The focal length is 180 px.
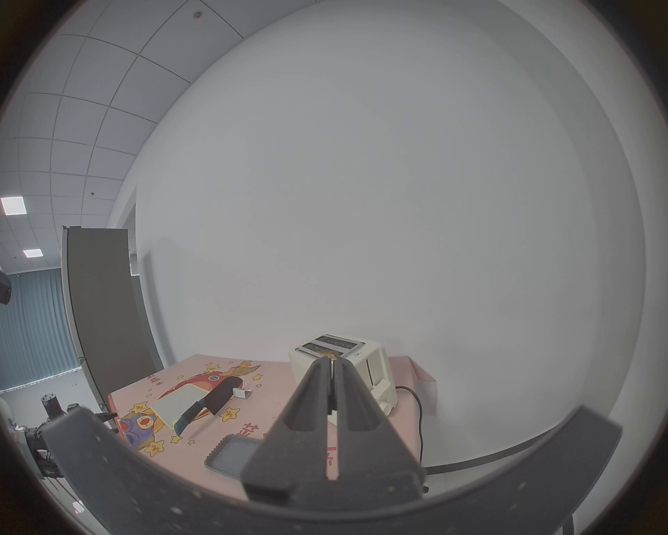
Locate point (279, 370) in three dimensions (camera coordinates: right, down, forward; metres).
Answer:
(-0.203, 0.383, 0.596)

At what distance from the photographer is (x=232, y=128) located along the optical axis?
0.65m

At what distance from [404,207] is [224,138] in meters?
0.88

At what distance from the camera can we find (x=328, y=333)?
0.59m

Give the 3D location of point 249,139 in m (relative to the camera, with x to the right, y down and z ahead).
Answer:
(-0.356, -0.536, 0.620)

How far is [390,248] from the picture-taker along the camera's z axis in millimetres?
503

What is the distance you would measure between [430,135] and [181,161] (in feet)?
4.29

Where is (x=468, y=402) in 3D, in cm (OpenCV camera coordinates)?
(47.2, 47.9, 44.4)

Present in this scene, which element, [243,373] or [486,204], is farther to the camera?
[243,373]

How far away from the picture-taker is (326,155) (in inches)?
20.79

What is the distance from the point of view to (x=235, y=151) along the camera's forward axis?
65.1 cm

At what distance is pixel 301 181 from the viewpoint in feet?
1.86

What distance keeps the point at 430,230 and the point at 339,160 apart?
0.35 metres

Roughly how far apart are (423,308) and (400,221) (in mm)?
262

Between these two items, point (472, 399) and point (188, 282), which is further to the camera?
point (188, 282)

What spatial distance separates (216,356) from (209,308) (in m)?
0.29

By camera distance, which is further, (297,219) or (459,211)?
(297,219)

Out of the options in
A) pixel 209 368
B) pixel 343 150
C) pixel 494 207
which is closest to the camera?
pixel 494 207

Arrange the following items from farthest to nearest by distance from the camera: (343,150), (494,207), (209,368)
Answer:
(209,368) > (343,150) > (494,207)

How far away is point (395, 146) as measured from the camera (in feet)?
1.51

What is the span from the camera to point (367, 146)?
1.592 ft

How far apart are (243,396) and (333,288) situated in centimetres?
44.7

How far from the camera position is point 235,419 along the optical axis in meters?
0.34
